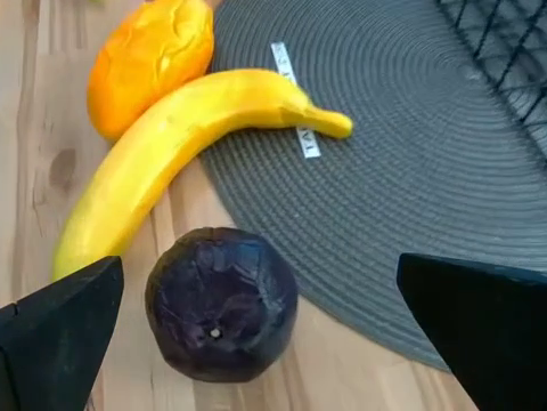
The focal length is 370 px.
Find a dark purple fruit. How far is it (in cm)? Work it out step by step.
Pixel: (221, 303)
Edge pixels: (221, 227), (221, 381)
Span in the image = 381 - 227 = 154 px
Actual span ≈ 6.2 cm
Depth = focal length · actual span / span in the image = 370 · 6.2 / 154 = 14.9 cm
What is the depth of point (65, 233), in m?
0.182
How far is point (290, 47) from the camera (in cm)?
26.8
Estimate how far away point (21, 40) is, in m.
0.289
